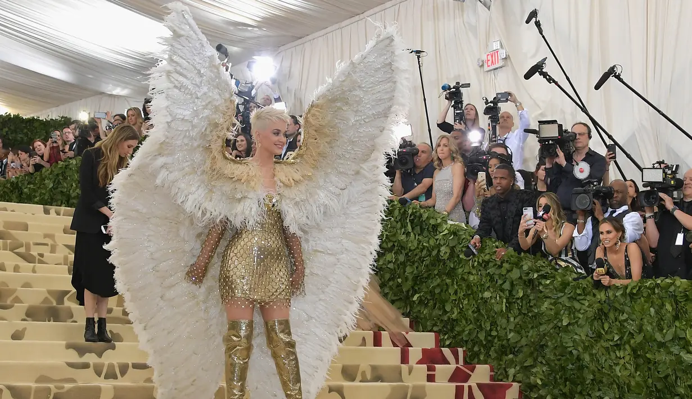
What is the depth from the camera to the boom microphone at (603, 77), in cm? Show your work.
Edges: (615, 66), (594, 88)
True size across the view ≈ 28.3 cm
Size in pixels = √((615 - 594)² + (88 - 66)²) = 30 px
Focal length ≈ 740 px
Distance from the camera = focal length × true size / size in pixels = 740 × 28.3 / 30 = 698.1 cm
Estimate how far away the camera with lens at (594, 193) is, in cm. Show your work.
Edges: (571, 208), (612, 187)
True size across the view ≈ 33.4 cm
Size in pixels = √((612 - 571)² + (208 - 187)²) = 46 px
Distance from the camera = focal length × true size / size in pixels = 740 × 33.4 / 46 = 537.3 cm
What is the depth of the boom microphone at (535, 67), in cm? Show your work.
Edges: (523, 76), (547, 58)
True size across the view ≈ 29.7 cm
Size in pixels = √((547 - 523)² + (76 - 58)²) = 30 px
Distance from the camera = focal length × true size / size in pixels = 740 × 29.7 / 30 = 732.6 cm
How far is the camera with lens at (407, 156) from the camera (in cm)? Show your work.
Edges: (410, 141), (401, 170)
True size across the view ≈ 31.1 cm
Size in pixels = √((410 - 401)² + (170 - 141)²) = 30 px
Distance from the camera = focal length × true size / size in pixels = 740 × 31.1 / 30 = 767.1 cm
